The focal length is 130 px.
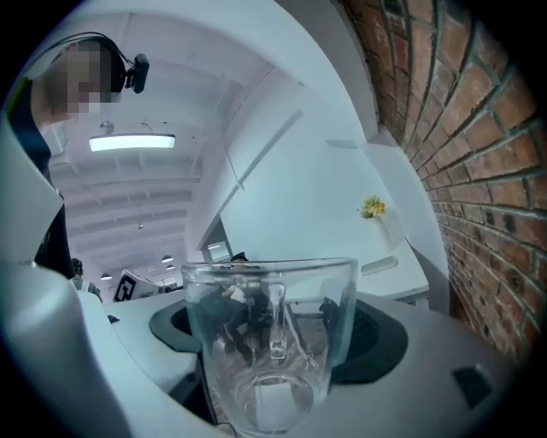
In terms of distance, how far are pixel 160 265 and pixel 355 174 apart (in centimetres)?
674.3

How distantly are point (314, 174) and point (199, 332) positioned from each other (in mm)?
1173

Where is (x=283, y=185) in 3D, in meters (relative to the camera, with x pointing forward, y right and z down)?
(1.306, 0.100, -0.362)

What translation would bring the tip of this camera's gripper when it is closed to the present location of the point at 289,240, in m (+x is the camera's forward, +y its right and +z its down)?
(1.236, 0.171, 0.164)

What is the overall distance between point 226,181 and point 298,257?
1.583 metres

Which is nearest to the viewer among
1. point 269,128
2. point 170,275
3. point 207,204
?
point 269,128

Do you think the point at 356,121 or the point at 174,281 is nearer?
the point at 356,121

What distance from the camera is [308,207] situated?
3.739ft

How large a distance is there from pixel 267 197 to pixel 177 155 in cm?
228.1

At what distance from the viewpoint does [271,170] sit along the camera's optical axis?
1391 millimetres

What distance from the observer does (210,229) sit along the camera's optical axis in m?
3.038

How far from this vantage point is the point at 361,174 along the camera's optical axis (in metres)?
0.799

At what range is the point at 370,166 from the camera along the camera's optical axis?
747mm

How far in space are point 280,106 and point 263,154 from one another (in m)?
0.569

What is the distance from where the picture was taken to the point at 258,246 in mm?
1708

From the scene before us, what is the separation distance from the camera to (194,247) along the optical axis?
423.6 cm

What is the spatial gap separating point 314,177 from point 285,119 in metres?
0.690

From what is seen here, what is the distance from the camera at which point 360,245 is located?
2.835 ft

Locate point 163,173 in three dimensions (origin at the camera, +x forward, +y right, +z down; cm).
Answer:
(215.3, -231.8, -99.2)

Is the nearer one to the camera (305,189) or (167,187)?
(305,189)

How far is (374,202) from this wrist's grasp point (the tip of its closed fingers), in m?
0.831

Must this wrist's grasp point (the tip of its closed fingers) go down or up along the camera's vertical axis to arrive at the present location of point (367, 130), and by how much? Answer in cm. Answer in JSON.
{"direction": "up", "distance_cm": 52.3}

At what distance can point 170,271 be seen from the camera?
463.3 centimetres

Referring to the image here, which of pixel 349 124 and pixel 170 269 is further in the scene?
pixel 170 269

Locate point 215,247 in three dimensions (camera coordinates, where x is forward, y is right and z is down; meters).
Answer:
(4.682, -2.228, 1.057)

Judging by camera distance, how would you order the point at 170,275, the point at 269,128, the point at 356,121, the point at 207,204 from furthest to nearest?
1. the point at 170,275
2. the point at 207,204
3. the point at 269,128
4. the point at 356,121

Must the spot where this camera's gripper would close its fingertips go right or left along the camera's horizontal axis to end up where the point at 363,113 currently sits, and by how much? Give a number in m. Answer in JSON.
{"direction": "right", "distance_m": 0.390}
